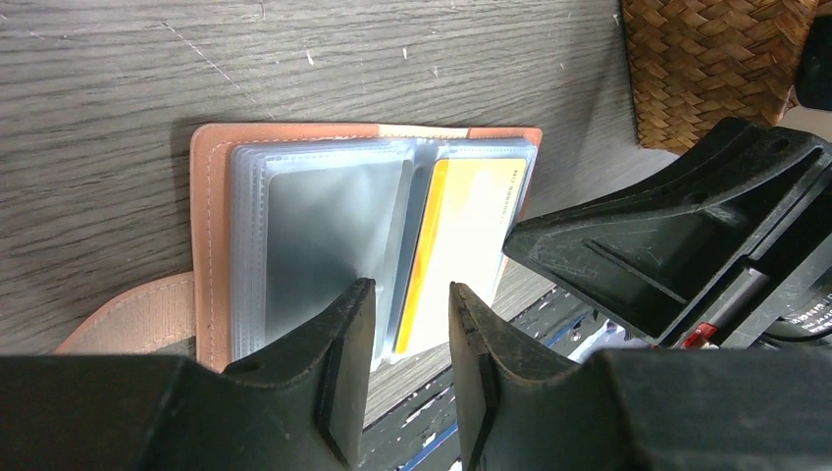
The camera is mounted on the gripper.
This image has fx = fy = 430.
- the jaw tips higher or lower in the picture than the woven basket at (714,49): Lower.
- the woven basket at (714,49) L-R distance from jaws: Right by 15 cm.
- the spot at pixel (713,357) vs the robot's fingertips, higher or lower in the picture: Lower.
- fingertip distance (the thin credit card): 5 cm.
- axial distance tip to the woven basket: 12 cm.
